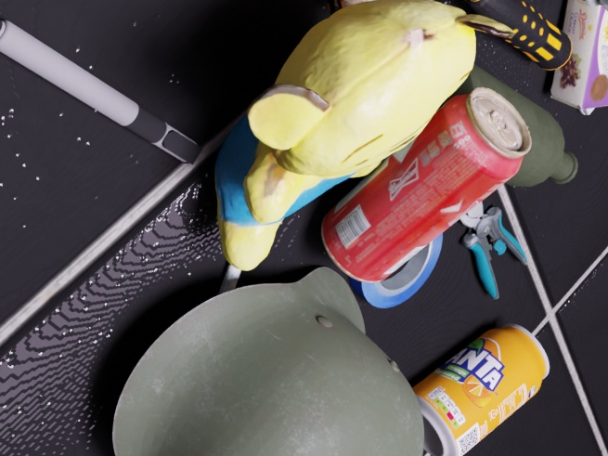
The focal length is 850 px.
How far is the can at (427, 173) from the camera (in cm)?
60.2
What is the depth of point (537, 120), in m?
0.670
